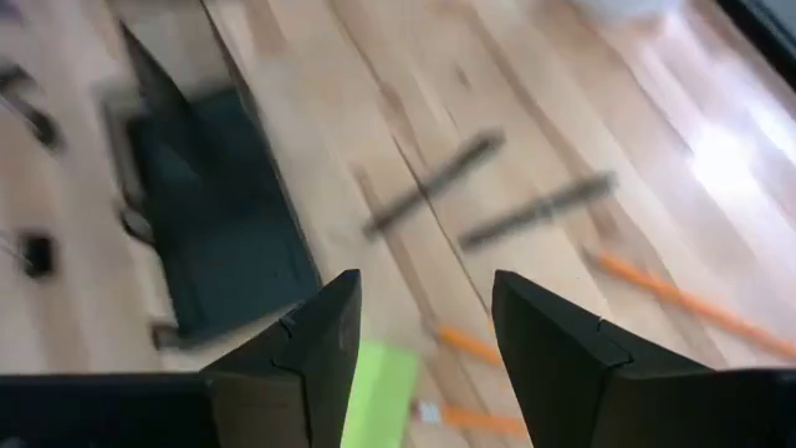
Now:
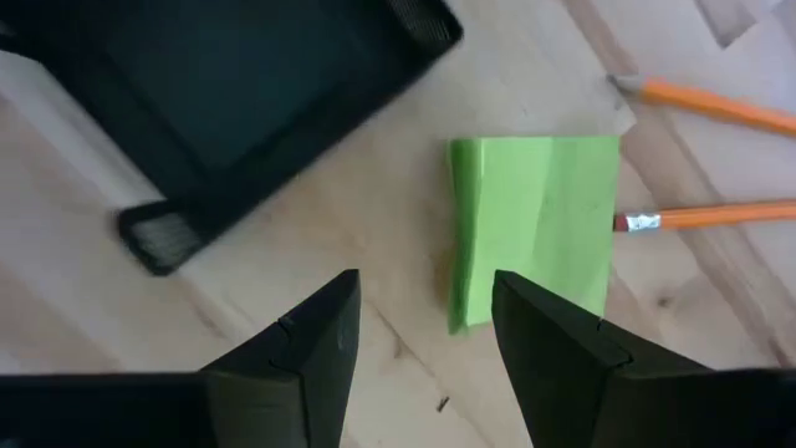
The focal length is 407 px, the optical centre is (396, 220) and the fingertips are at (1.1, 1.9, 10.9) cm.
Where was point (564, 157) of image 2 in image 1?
[388, 365]
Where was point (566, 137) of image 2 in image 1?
[392, 350]
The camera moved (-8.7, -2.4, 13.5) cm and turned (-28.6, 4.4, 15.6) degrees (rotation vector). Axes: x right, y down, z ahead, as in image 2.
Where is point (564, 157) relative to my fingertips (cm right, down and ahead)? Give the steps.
Same point in image 1: (388, 365)
Lens distortion: small
Without the rotation = (388, 365) rotated by (28.6, -4.4, -15.6) degrees = (368, 159)
Shift in x = 368 - 564 = -196 px
Pixels from centre = 368 - 396 = -28 px
Depth = (focal length * move right - pixels from centre * move ahead) / shift = (407 * (-8.7) - (-28) * 13.5) / (-196) = (-3540.9 - (-378)) / (-196) = -3162.9 / (-196) = 16.1 cm
Right of the camera = (x - centre x) * depth / focal length = (564 - 396) * 16.1 / 407 = 6.6 cm
Down from the camera = (y - centre y) * depth / focal length = (157 - 220) * 16.1 / 407 = -2.5 cm
Offset = (right, down, depth) - fingertips = (6.6, -2.5, 16.1) - (1.1, 1.9, 10.9) = (5.5, -4.4, 5.2) cm
Would closing now pinch that exact spot? no
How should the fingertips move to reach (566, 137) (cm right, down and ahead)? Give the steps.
Same point in image 1: (392, 350)
Lens distortion: small
Without the rotation = (392, 350) rotated by (28.6, -4.4, -15.6) degrees = (368, 145)
Shift in x = 368 - 566 = -198 px
Pixels from centre = 368 - 396 = -28 px
Depth = (focal length * move right - pixels from centre * move ahead) / shift = (407 * (-8.7) - (-28) * 13.5) / (-198) = (-3540.9 - (-378)) / (-198) = -3162.9 / (-198) = 16.0 cm
Right of the camera = (x - centre x) * depth / focal length = (566 - 396) * 16.0 / 407 = 6.7 cm
Down from the camera = (y - centre y) * depth / focal length = (137 - 220) * 16.0 / 407 = -3.3 cm
Offset = (right, down, depth) - fingertips = (6.7, -3.3, 16.0) - (1.1, 1.9, 10.9) = (5.6, -5.2, 5.1) cm
Would closing now pinch that exact spot? no
